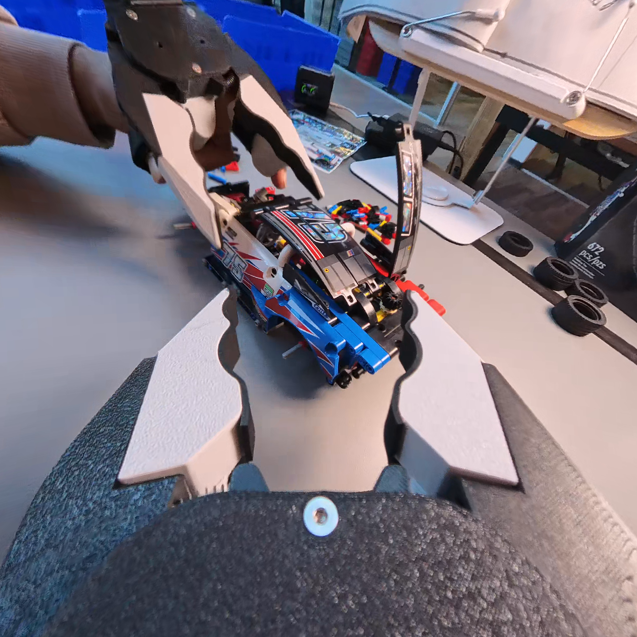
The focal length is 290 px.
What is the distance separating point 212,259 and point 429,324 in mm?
199

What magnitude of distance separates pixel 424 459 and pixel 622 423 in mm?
302

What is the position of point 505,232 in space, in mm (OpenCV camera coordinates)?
(268, -122, 403)

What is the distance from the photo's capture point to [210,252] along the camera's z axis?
267mm

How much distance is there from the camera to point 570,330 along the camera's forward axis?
306mm

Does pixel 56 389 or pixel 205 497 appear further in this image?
pixel 56 389

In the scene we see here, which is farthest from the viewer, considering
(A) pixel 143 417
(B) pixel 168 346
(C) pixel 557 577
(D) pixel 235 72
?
(D) pixel 235 72

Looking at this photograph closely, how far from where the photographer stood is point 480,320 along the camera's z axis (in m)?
0.290

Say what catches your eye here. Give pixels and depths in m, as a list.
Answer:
- tan sleeve (36,85): 0.216 m
- dark box (617,240): 0.347 m
- grey table (92,325): 0.198 m

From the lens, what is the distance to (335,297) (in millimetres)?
182

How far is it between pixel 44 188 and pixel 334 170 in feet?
1.115

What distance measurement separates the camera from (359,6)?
351 millimetres

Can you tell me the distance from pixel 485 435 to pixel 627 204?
1.491 ft

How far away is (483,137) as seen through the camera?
2098 mm

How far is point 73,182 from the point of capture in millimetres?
286

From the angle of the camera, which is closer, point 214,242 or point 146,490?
point 146,490

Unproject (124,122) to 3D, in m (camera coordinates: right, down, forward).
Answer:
(-0.154, -0.157, 0.229)

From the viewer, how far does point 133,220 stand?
0.272 meters
